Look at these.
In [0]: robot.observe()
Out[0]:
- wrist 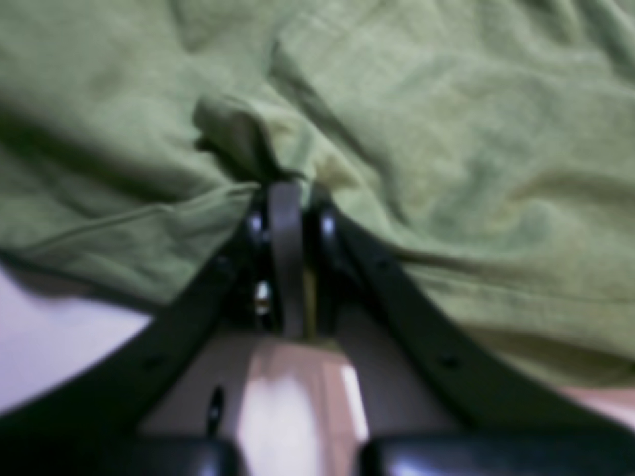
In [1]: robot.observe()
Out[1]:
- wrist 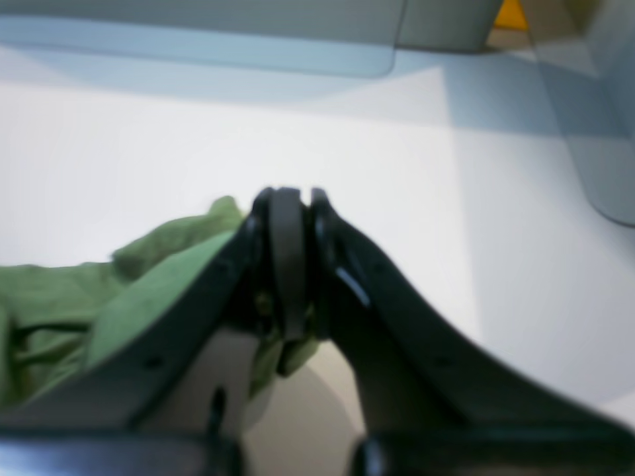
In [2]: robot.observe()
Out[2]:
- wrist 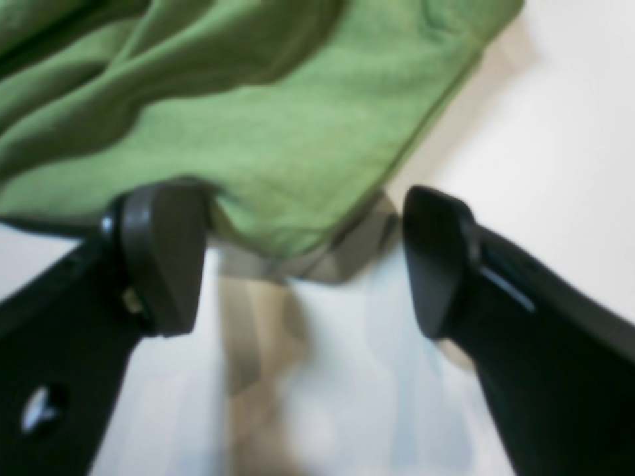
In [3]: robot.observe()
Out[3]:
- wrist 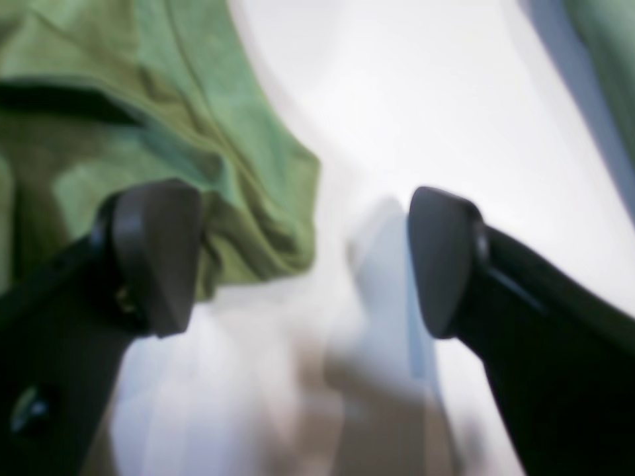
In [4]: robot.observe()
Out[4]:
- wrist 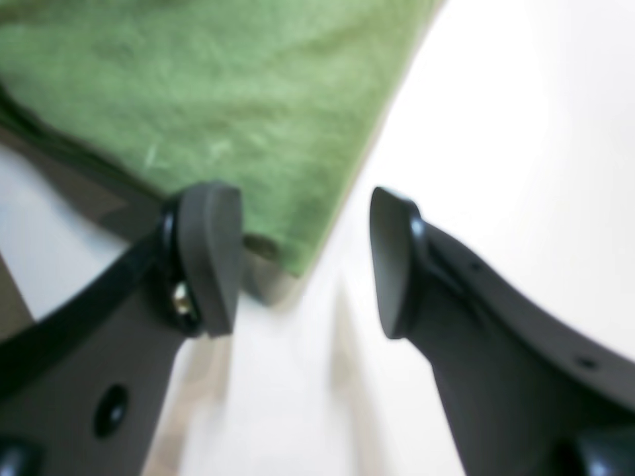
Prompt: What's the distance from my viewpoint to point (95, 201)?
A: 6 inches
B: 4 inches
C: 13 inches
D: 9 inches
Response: A: 6 inches

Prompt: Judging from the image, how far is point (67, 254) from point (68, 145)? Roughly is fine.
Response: 2 inches

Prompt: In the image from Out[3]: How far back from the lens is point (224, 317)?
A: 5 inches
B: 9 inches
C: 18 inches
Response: A: 5 inches

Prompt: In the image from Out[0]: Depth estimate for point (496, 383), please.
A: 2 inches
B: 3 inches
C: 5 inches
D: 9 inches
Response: A: 2 inches

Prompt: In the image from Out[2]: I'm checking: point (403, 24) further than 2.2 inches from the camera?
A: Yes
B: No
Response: A: Yes

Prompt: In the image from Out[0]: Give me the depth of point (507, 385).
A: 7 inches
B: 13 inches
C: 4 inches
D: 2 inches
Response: D: 2 inches

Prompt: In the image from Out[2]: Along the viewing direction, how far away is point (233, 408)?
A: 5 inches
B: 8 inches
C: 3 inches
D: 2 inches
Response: A: 5 inches

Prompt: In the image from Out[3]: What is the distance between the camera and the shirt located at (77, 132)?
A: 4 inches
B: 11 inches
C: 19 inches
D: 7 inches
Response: A: 4 inches

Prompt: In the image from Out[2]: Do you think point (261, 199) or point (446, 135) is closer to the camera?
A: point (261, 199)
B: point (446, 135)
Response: A: point (261, 199)

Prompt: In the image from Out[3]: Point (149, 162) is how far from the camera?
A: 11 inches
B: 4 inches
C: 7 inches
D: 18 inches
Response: B: 4 inches

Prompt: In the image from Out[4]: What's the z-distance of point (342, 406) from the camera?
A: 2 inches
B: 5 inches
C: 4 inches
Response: B: 5 inches

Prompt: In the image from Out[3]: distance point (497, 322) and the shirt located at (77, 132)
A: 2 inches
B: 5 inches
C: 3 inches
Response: B: 5 inches

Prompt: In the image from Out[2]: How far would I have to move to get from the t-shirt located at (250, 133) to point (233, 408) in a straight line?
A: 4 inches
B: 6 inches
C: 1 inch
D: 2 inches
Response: A: 4 inches

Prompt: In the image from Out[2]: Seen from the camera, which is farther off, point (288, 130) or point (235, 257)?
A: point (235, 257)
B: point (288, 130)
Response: A: point (235, 257)

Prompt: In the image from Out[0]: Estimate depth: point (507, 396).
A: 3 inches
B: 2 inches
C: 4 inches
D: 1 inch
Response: B: 2 inches

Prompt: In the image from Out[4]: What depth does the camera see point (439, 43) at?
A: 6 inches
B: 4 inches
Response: A: 6 inches

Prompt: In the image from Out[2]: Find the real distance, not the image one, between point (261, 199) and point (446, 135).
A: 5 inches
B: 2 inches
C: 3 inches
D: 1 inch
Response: C: 3 inches

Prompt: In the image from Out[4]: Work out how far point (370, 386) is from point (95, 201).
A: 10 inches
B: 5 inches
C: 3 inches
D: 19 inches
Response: B: 5 inches

